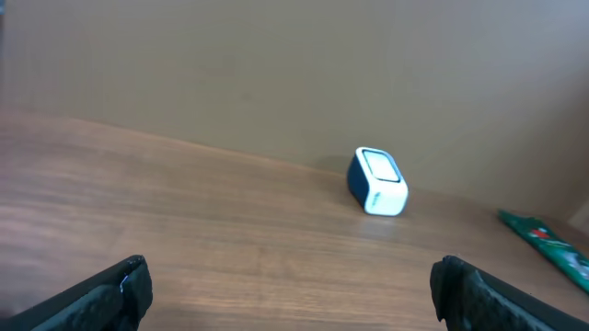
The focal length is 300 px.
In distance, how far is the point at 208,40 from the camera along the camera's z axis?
1.709 feet

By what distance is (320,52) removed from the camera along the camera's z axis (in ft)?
1.833

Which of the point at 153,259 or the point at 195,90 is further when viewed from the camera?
the point at 195,90

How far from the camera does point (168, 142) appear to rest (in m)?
0.572

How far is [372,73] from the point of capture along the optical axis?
23.27 inches

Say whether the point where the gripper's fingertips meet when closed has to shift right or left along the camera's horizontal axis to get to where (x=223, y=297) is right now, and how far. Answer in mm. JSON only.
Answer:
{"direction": "left", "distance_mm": 73}

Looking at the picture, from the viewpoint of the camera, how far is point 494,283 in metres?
0.072

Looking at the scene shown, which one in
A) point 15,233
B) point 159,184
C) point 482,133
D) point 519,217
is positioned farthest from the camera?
point 519,217

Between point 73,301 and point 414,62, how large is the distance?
2.115ft

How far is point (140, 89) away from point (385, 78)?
0.469m

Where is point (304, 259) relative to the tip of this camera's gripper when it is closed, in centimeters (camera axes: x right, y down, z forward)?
(1.2, 9.0, 29.9)

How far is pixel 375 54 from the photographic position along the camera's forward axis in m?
0.574

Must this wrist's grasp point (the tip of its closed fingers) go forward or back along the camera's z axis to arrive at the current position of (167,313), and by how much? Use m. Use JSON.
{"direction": "forward", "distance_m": 0.177}

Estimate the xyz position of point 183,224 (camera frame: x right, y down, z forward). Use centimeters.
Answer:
(-14.4, 7.5, 38.2)

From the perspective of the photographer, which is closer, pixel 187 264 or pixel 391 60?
pixel 187 264

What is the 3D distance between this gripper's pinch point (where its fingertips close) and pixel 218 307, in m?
0.237

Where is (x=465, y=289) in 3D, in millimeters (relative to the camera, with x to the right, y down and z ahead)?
(46, 33, 80)

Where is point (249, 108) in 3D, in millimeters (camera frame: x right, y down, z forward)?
(-90, -115, 590)

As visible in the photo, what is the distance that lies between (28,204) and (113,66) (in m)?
0.284

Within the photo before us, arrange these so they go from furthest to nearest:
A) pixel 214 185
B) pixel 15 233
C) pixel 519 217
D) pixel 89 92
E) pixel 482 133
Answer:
pixel 519 217, pixel 482 133, pixel 89 92, pixel 214 185, pixel 15 233

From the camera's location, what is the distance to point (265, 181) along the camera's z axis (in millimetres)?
548

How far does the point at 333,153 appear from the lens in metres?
0.664

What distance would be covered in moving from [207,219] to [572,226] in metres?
1.027

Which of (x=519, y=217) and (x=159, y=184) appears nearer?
(x=159, y=184)

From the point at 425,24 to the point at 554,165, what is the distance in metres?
0.550

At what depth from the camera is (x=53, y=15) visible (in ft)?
1.541

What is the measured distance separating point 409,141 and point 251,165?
0.360 m
